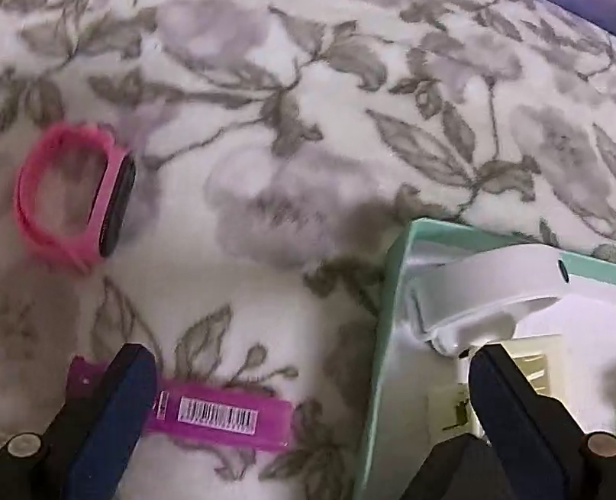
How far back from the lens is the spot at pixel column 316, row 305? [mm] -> 183 mm.
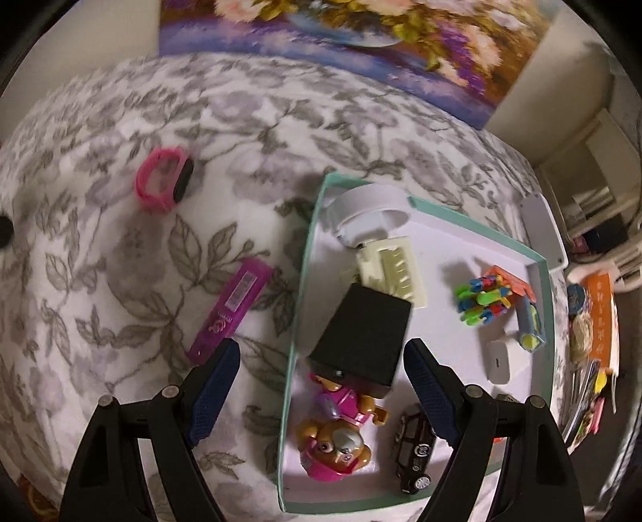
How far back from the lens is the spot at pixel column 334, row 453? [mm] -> 110 mm.
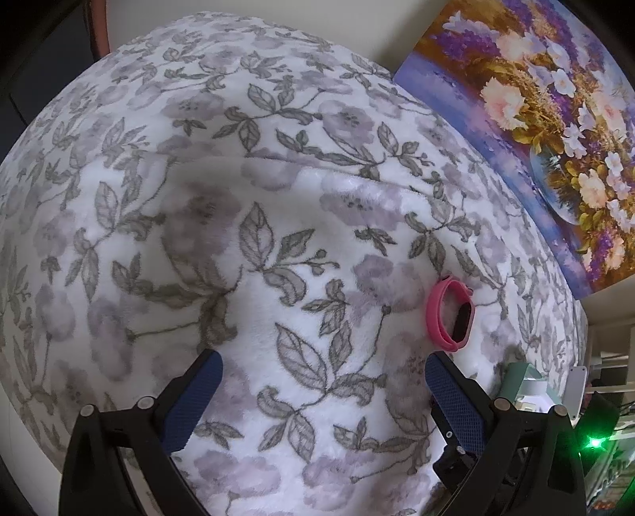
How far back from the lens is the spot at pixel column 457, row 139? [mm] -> 274 mm.
